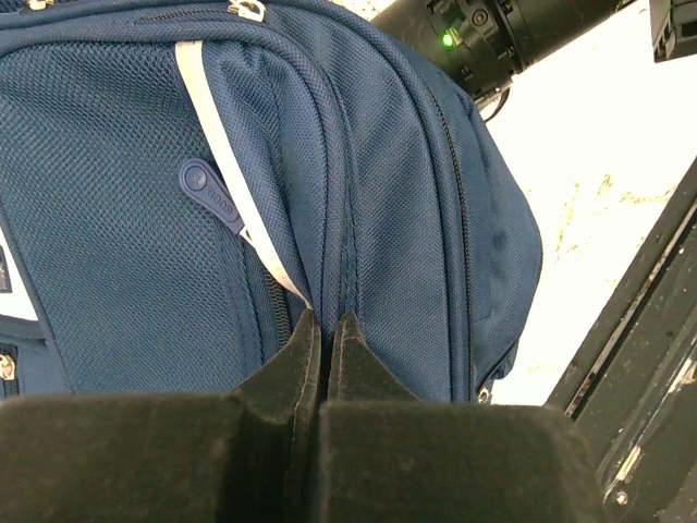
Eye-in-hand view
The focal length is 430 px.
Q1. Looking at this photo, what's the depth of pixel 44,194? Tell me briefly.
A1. Pixel 44,194 is at a depth of 17.6 centimeters.

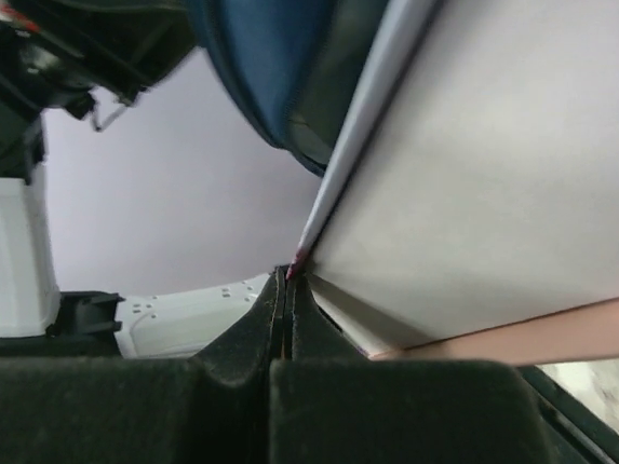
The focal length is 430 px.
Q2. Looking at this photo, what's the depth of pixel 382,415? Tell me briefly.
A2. Pixel 382,415 is at a depth of 3.1 centimeters.

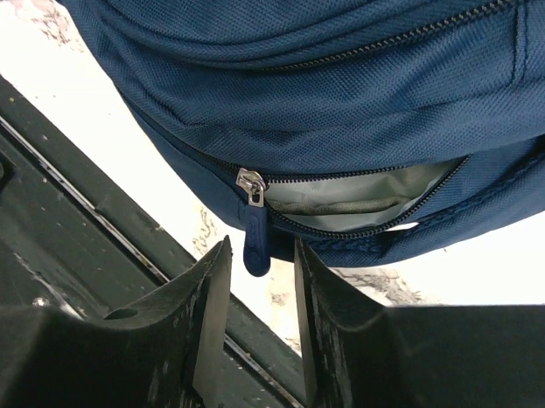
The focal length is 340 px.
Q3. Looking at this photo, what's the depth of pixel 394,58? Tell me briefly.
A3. Pixel 394,58 is at a depth of 9.2 centimeters.

